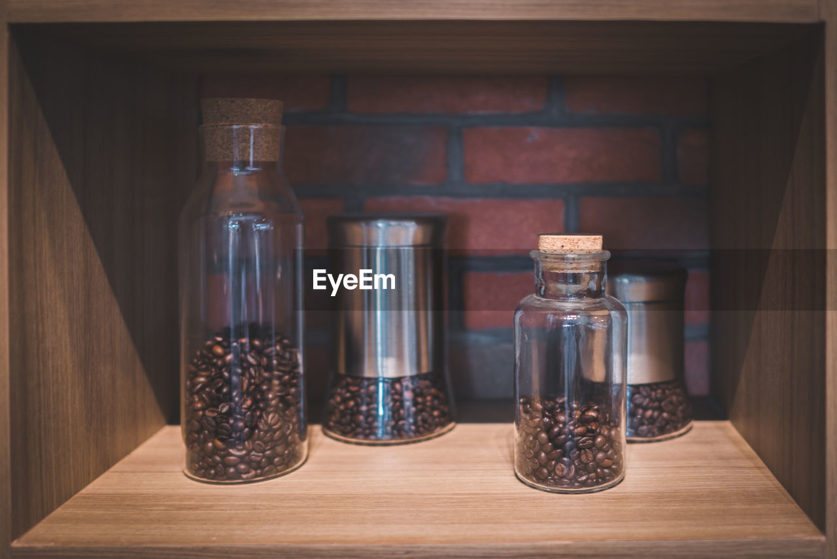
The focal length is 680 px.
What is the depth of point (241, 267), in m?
0.659
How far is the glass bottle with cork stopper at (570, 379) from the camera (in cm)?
64.2
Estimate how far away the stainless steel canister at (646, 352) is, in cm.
73.5
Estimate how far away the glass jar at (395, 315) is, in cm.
73.2
